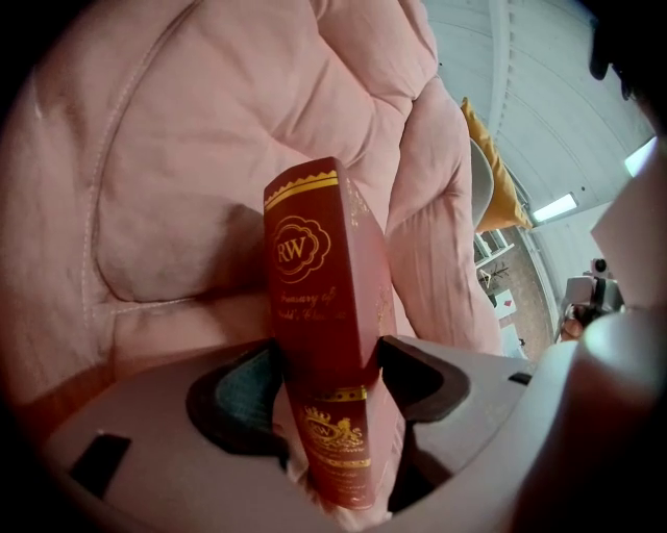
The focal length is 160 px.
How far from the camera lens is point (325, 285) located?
0.198ft

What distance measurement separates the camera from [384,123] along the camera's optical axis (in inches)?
7.12

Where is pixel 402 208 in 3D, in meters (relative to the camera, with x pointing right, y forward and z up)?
(0.134, 0.275, 0.103)

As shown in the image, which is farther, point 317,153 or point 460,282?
point 460,282

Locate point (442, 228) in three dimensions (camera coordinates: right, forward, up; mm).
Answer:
(199, 248, 63)

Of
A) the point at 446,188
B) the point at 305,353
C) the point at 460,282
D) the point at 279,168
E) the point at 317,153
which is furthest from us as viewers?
the point at 446,188

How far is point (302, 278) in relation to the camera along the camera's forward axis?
63 millimetres

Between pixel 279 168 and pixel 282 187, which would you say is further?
pixel 279 168

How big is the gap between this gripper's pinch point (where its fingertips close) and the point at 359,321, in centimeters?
6.1

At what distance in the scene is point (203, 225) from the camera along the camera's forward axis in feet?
0.248

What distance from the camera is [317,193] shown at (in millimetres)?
63

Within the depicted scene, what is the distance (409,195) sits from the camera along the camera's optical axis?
26.3 cm

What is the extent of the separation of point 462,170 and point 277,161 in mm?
344

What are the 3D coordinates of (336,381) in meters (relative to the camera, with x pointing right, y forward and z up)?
(0.002, 0.057, -0.050)

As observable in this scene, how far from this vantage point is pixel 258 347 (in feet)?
0.208

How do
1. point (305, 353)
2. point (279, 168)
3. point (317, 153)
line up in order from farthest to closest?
point (317, 153)
point (279, 168)
point (305, 353)

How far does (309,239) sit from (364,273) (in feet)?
0.095

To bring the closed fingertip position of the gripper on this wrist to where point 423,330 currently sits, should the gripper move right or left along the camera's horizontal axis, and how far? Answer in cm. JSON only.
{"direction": "right", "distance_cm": 16.2}

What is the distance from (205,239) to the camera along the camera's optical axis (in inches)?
3.14

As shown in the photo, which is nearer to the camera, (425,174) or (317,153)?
(317,153)

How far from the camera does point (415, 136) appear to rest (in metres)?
0.229

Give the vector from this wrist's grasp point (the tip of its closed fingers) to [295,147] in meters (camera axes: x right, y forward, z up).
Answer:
(-0.044, 0.023, 0.168)

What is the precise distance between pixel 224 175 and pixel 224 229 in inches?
1.34

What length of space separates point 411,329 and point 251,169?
0.332m

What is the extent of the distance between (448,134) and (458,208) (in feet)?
0.510

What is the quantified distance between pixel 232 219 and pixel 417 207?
302 mm

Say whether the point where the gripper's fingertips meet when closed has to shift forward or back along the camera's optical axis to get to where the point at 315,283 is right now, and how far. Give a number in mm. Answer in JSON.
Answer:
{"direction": "back", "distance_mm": 48}
